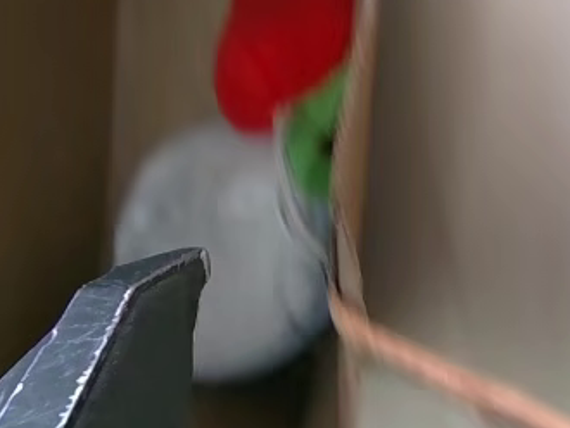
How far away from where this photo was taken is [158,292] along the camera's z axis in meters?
0.084

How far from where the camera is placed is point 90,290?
8.3cm

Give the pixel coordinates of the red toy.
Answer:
(282,16)

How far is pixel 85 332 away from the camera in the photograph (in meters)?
0.073

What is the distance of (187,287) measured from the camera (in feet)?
0.315

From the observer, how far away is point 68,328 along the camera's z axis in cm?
7.4

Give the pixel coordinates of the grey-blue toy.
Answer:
(213,252)
